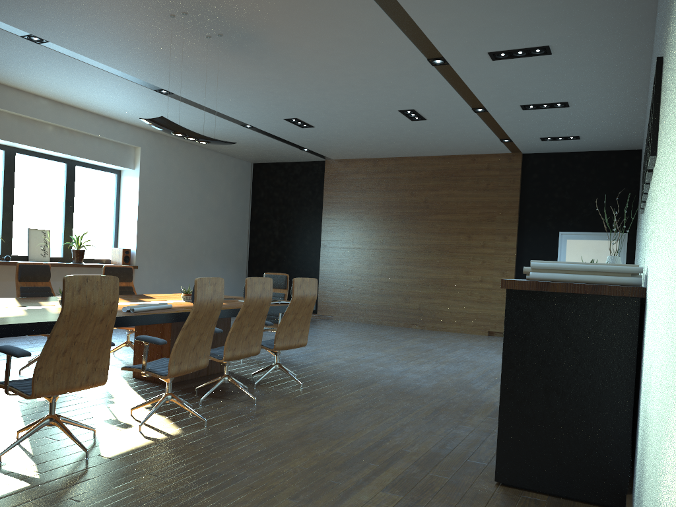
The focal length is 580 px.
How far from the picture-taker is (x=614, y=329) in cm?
321

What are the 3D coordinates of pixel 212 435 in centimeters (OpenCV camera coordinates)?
(-90, 111, 419)

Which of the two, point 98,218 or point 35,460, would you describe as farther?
point 98,218

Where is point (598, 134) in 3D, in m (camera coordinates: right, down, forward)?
(4.39, -2.46, 9.86)

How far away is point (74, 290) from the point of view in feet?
11.3

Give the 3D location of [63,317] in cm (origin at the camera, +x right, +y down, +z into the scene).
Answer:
(-160, 21, 340)

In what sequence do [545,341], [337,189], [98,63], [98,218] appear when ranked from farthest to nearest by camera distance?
[337,189] > [98,218] > [98,63] > [545,341]

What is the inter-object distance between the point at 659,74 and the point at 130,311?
3964 mm

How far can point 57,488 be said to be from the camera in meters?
3.11

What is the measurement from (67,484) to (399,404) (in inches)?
121

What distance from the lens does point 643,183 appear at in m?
4.50

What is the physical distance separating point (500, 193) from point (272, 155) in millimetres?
5164

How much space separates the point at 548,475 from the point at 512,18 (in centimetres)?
429

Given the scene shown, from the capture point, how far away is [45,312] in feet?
14.2

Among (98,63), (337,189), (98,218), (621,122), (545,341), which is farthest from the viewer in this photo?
(337,189)

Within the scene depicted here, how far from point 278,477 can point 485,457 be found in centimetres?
148

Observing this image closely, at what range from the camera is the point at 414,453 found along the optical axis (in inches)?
159

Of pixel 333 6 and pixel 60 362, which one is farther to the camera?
pixel 333 6

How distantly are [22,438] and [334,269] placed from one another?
10.2 m

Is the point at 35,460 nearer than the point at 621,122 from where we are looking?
Yes

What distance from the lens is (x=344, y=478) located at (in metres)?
3.47

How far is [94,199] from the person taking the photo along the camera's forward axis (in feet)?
36.3

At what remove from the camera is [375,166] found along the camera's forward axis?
1305cm
